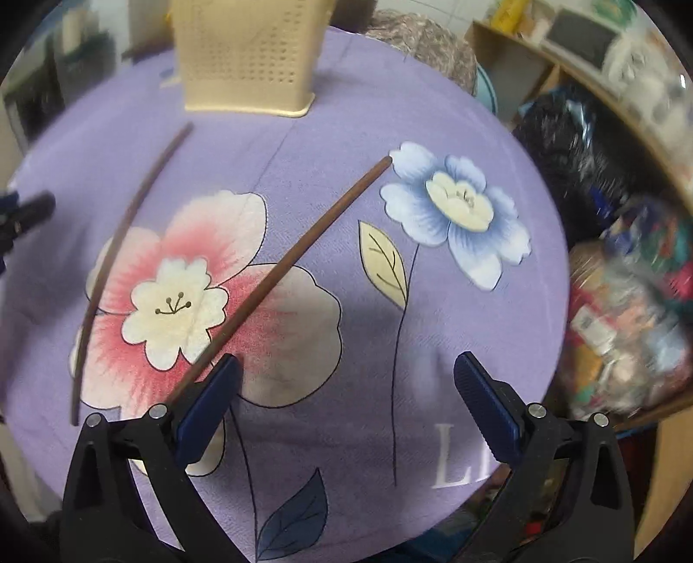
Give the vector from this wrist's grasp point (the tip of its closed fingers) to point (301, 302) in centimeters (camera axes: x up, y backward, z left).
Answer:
(2.5, -0.6, 2.4)

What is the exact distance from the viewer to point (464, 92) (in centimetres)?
34.6

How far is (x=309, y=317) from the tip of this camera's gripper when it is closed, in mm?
27

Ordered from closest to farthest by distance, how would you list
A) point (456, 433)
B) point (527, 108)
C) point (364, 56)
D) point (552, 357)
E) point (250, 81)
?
point (456, 433)
point (552, 357)
point (250, 81)
point (364, 56)
point (527, 108)

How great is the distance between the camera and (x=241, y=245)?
0.143 metres

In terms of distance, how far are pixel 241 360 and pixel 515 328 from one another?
0.559 feet

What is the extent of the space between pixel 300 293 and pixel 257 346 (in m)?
0.035

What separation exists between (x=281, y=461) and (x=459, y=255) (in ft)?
0.536

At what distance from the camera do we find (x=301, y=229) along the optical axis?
155mm

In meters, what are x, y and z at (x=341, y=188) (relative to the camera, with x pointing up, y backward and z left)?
(0.063, -0.177, 0.003)

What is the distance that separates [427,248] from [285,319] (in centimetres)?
10.0

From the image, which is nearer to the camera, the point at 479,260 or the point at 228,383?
the point at 228,383

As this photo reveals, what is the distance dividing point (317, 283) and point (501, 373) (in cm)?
12.5

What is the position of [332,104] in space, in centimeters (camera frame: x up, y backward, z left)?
(17.9, -23.1, 1.4)

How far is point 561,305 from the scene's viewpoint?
175 millimetres

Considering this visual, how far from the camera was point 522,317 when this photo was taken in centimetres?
16.0

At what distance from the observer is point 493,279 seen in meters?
0.169

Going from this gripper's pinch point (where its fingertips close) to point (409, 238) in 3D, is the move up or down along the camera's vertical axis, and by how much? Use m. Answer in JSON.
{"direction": "up", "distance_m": 0.063}

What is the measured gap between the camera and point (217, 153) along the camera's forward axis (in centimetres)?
17.2

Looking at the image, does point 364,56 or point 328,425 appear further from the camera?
point 364,56

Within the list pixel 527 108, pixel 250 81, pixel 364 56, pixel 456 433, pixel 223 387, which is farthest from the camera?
pixel 527 108

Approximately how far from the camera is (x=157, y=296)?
0.119 meters

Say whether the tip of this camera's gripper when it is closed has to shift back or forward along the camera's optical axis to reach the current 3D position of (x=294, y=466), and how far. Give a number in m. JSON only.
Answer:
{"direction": "back", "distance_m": 0.031}

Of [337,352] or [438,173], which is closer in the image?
[337,352]

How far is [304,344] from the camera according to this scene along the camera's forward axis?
12.6 cm

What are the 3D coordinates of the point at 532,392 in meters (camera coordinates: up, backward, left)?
(-0.076, -0.136, -0.125)

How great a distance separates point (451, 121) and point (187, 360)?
13.61 inches
